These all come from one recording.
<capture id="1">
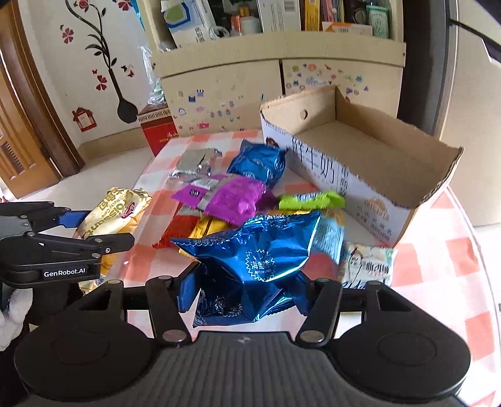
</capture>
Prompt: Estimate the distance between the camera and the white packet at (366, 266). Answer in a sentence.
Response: It's 8.1 inches away.

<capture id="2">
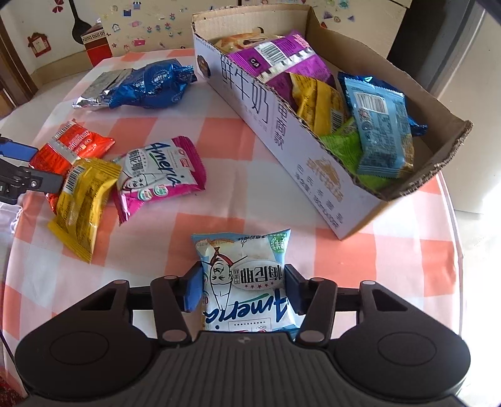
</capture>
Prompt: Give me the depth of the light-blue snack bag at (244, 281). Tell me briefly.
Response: Depth: 5.0 inches.

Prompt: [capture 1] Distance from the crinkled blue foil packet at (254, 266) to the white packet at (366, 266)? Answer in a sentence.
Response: It comes to 6.0 inches.

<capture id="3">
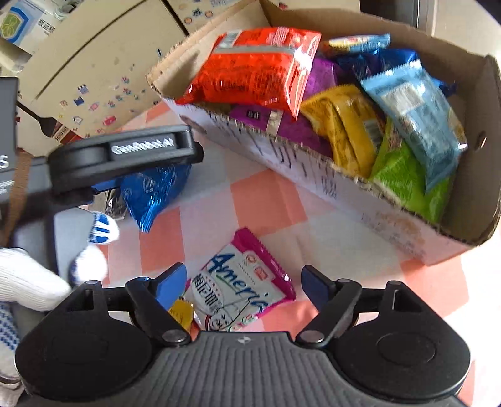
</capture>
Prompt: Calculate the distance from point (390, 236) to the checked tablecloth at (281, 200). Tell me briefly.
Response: About 3.5 inches, straight-line.

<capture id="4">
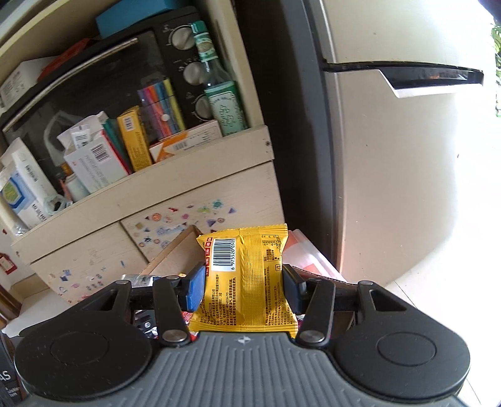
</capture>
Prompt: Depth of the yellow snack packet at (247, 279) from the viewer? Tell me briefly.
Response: Roughly 5.0 inches.

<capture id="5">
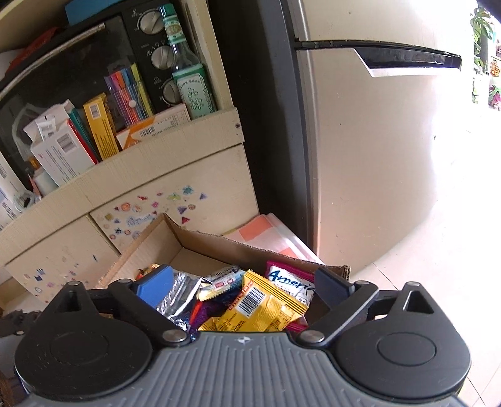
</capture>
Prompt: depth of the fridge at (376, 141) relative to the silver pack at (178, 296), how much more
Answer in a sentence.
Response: Depth difference is 3.1 inches.

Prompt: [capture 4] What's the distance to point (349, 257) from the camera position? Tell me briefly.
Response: Estimated at 15.6 inches.

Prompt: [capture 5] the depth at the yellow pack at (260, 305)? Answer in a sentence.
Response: The yellow pack at (260, 305) sits about 7.7 inches away.

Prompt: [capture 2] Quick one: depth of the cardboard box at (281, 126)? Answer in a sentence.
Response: The cardboard box at (281, 126) sits about 6.4 inches away.

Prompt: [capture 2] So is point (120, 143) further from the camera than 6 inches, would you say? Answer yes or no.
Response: Yes.

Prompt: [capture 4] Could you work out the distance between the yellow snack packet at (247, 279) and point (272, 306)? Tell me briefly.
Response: Around 0.8 inches.

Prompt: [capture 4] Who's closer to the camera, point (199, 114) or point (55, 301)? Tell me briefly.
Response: Point (199, 114), I think.

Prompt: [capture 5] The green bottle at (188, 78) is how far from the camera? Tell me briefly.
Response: Looks like 11.4 inches.

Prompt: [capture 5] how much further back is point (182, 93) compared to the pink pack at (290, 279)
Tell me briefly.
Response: Estimated 2.5 inches.

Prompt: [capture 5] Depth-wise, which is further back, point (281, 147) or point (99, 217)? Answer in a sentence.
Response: Point (281, 147) is deeper.

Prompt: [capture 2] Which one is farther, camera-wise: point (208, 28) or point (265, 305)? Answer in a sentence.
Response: Point (208, 28), it's more distant.

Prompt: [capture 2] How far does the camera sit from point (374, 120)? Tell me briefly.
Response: Somewhere near 6.2 inches.

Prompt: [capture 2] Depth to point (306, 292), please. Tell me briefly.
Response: Close to 3.8 inches.

